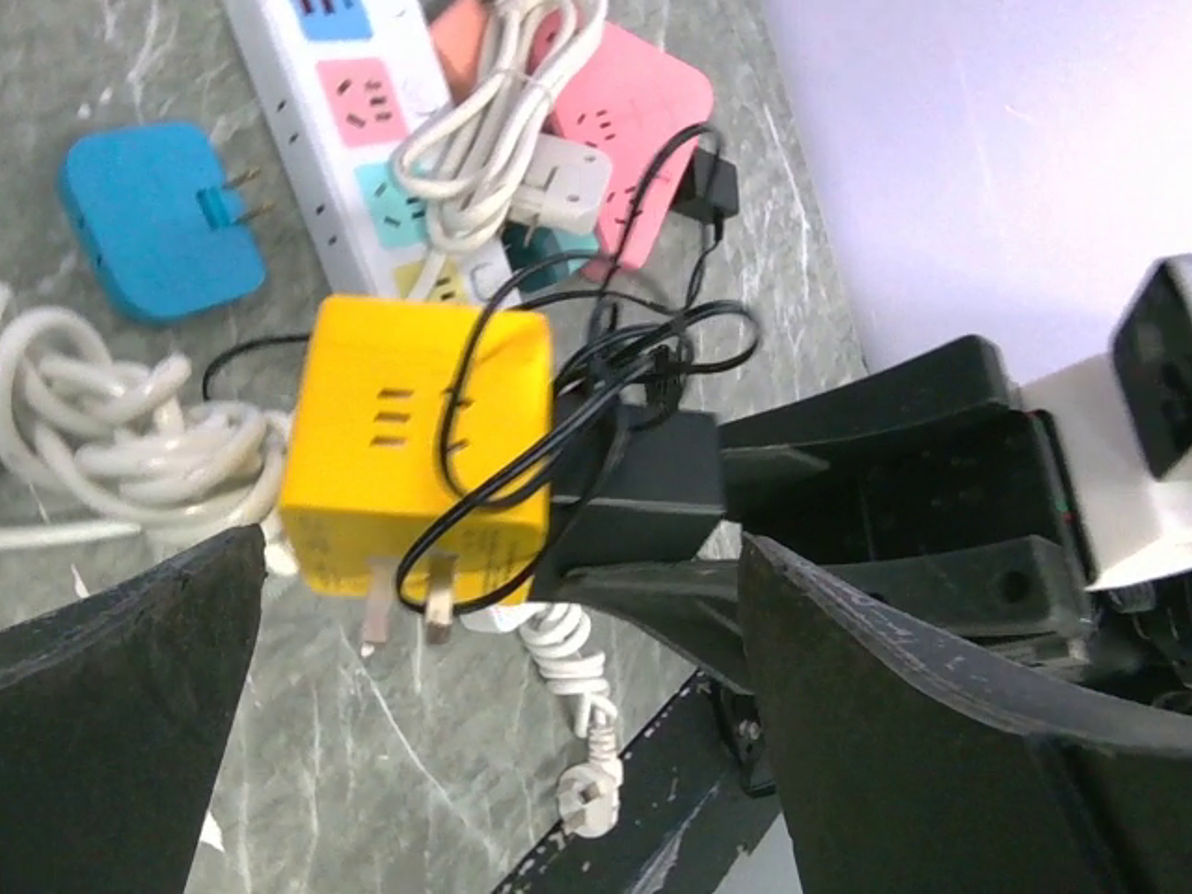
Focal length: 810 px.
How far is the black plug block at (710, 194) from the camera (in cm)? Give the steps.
Physical span ≈ 4.0 cm
Opposite edges: (700, 220), (724, 159)
Span in pixels = sqrt((724 - 700)^2 + (220 - 159)^2) = 66 px
Depth = focal length * physical span / span in pixels = 810 * 4.0 / 66 = 49.1 cm
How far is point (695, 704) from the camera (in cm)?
47.8
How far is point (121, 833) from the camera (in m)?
0.097
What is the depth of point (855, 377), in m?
0.670
